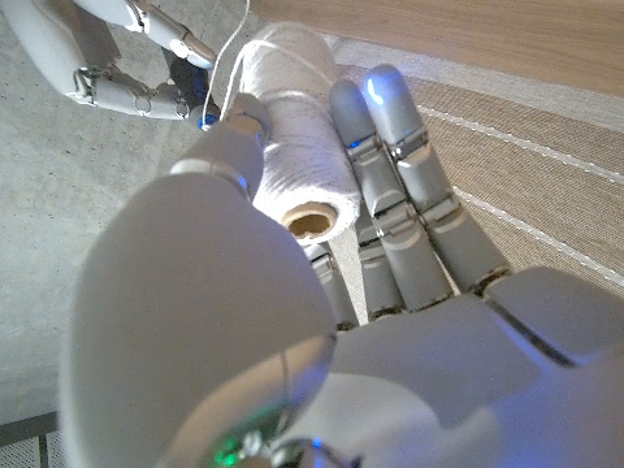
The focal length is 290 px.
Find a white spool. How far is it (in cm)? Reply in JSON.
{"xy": [307, 196], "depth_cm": 11.0}
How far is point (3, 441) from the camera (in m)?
1.02
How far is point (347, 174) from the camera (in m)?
0.12
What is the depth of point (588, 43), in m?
0.36
